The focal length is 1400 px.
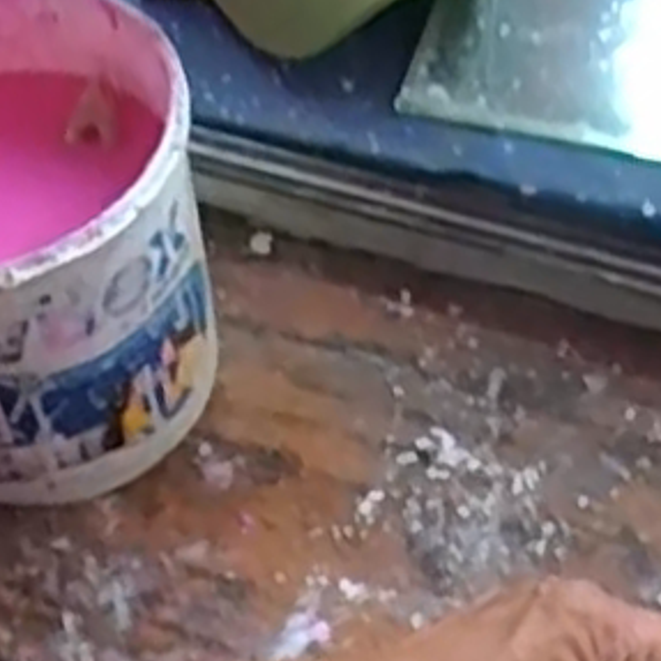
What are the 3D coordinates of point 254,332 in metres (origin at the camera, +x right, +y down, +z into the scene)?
(-0.041, 0.001, 0.761)

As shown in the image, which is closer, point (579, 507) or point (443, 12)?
point (579, 507)

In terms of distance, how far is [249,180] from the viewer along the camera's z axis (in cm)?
77.4

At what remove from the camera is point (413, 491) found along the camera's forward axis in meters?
0.70

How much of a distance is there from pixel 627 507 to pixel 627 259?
0.13m

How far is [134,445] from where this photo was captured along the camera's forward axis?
0.69m

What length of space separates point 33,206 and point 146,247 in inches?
3.80

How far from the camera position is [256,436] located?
725 millimetres

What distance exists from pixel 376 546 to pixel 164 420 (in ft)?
0.40

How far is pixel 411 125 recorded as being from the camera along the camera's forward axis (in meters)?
0.79

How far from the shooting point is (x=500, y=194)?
2.426 feet

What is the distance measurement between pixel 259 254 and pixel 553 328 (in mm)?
170

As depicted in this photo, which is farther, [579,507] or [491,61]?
[491,61]

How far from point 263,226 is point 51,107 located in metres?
0.16

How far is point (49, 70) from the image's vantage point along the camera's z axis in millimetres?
689

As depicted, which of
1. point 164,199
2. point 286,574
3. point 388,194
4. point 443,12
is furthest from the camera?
point 443,12

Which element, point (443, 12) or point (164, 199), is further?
point (443, 12)

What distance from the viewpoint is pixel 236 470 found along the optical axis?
2.342ft

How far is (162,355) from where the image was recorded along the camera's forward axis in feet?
2.17

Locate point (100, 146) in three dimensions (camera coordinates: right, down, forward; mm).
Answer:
(-110, -88, 668)

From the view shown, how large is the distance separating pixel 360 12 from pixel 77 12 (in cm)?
19.5

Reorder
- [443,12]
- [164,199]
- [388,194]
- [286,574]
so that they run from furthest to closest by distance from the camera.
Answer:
[443,12] > [388,194] > [286,574] > [164,199]

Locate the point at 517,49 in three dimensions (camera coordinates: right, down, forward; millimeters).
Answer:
(110, -166, 829)
